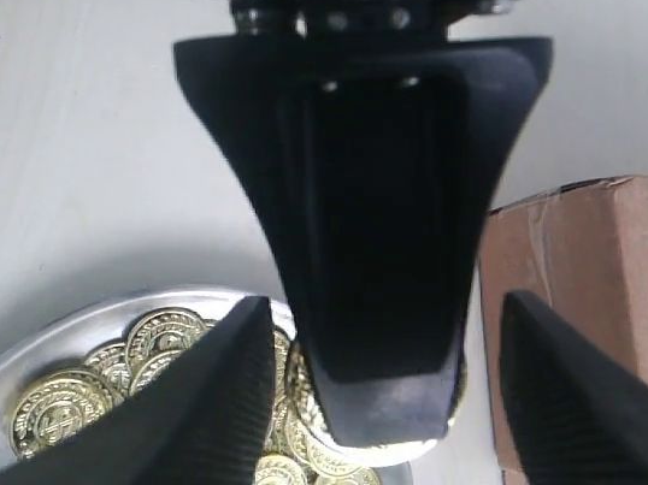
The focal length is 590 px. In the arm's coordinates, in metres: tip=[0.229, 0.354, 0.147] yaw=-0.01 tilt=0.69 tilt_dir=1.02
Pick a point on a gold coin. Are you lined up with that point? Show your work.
Gold coin: at (168, 329)
Where the gripper would land if it went straight down: (388, 338)
Error right in the image ≈ -0.028 m
Error up in the image ≈ -0.004 m
Image right, in the arm's axes = (cos(yaw), sin(yaw)) = (cos(-0.01), sin(-0.01)) = (1.000, -0.010)
Image up, in the arm's axes = (-sin(yaw), cos(yaw)) = (0.010, 1.000)
Move = error right * image right + error up * image up = -0.028 * (1.000, -0.010) + (-0.004) * (0.010, 1.000) = (-0.028, -0.004) m
Goal = tip + move = (0.229, 0.354) + (-0.028, -0.004) = (0.201, 0.350) m
Distance to move = sqrt((-0.028)^2 + (-0.004)^2) = 0.028 m
Lined up (within 0.02 m)? 0.028 >= 0.02, so no
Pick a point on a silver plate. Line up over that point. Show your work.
Silver plate: at (68, 339)
Where the gripper would land if it went straight down: (388, 338)
Error right in the image ≈ -0.064 m
Error up in the image ≈ -0.009 m
Image right, in the arm's axes = (cos(yaw), sin(yaw)) = (cos(-0.01), sin(-0.01)) = (1.000, -0.010)
Image up, in the arm's axes = (-sin(yaw), cos(yaw)) = (0.010, 1.000)
Move = error right * image right + error up * image up = -0.064 * (1.000, -0.010) + (-0.009) * (0.010, 1.000) = (-0.064, -0.008) m
Goal = tip + move = (0.229, 0.354) + (-0.064, -0.008) = (0.165, 0.346) m
Distance to move = sqrt((-0.064)^2 + (-0.008)^2) = 0.064 m
Lined up before moving (within 0.02 m)? 0.064 >= 0.02, so no
